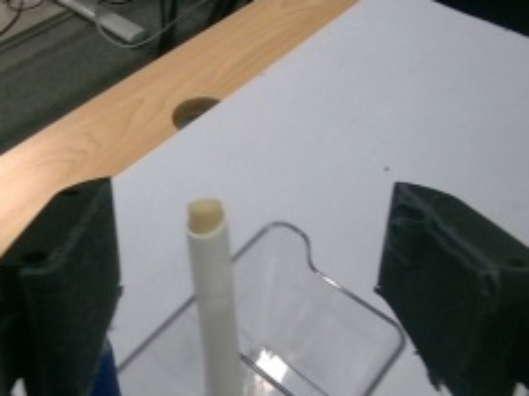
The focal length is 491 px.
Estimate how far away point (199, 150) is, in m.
0.346
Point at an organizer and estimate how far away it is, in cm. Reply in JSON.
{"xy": [327, 332], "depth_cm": 19.8}
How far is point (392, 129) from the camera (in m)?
0.358
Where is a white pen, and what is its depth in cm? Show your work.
Pixel: (215, 332)
Edge pixels: (203, 365), (239, 361)
Size in the image = √((239 − 203)² + (365 − 361)²) = 36 px
Physical size ≈ 1.2 cm
Depth = focal length × physical size ÷ size in the image = 491 × 1.2 ÷ 36 = 16.4 cm
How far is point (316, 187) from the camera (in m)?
0.325
